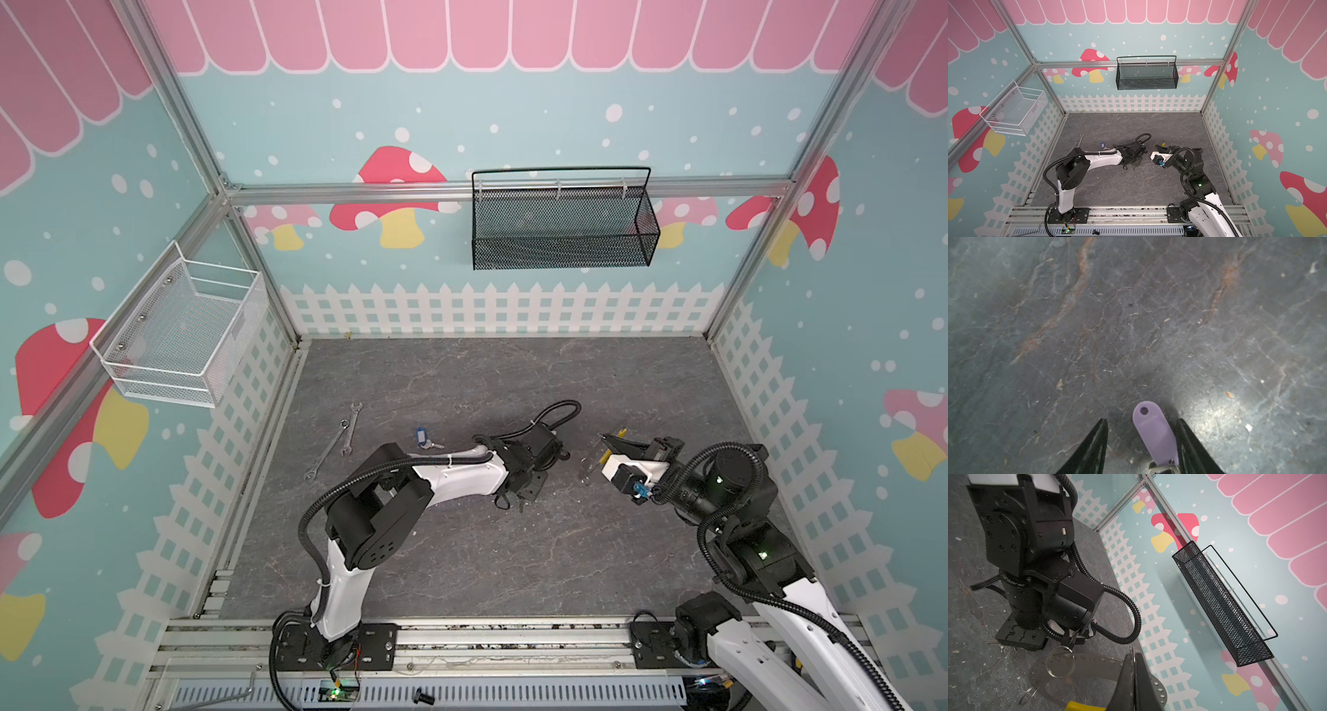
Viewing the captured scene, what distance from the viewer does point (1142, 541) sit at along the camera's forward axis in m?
0.751

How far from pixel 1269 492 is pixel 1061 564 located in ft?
2.511

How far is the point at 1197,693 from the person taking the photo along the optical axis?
538 mm

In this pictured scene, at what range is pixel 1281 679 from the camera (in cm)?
41.2

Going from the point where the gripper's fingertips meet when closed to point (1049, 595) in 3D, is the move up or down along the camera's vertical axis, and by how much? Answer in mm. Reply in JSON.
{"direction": "up", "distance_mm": 41}

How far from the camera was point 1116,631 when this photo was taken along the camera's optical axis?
0.542m

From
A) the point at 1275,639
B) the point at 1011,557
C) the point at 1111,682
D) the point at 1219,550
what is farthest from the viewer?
the point at 1219,550

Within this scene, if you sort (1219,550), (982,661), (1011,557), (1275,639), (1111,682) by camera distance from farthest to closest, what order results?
(1219,550), (1275,639), (1111,682), (982,661), (1011,557)

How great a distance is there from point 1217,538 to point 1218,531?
30mm

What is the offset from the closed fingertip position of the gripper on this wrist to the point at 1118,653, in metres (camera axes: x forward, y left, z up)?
(0.399, 0.059, -0.182)

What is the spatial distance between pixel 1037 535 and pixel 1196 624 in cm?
60.5

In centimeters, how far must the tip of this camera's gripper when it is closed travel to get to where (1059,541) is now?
14.8

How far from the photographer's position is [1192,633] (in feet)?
1.885

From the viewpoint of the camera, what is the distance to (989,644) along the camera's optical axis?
0.246 m

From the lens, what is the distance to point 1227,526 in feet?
1.841

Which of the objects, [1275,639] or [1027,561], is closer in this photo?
[1027,561]

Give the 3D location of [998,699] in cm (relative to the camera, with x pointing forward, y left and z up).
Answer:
(22.4, 23.0, -17.7)

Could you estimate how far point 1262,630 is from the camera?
1.527 ft

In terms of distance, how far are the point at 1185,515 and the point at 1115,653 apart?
0.665 m

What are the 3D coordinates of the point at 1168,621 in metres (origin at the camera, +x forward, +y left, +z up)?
(0.631, -0.162, -0.152)

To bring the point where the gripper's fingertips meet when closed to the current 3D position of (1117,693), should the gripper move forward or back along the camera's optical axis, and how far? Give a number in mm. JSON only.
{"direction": "back", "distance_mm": 32}

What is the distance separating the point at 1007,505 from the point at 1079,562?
0.092 m

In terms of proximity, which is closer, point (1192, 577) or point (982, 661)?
point (982, 661)

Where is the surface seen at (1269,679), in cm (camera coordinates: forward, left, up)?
(44.4, -45.3, -29.1)

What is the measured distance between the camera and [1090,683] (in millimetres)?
359
